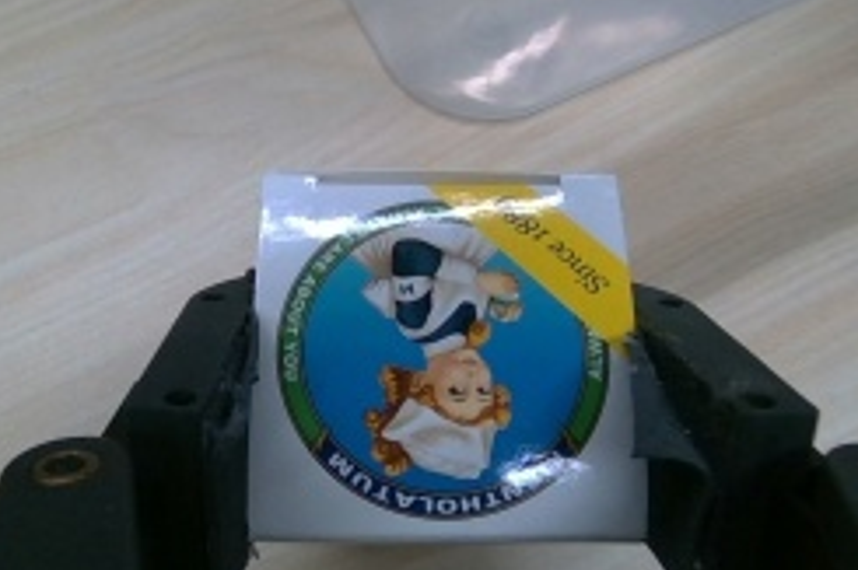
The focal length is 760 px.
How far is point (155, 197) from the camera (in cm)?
18.9
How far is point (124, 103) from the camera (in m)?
0.199
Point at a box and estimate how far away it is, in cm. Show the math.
Location: (446, 302)
Opposite edges: (260, 358), (625, 358)
Span in the image = 625 - 260 = 365 px
Real span ≈ 3.8 cm
Distance = focal length · real span / span in the image = 760 · 3.8 / 365 = 7.9 cm
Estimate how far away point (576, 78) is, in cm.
19.7
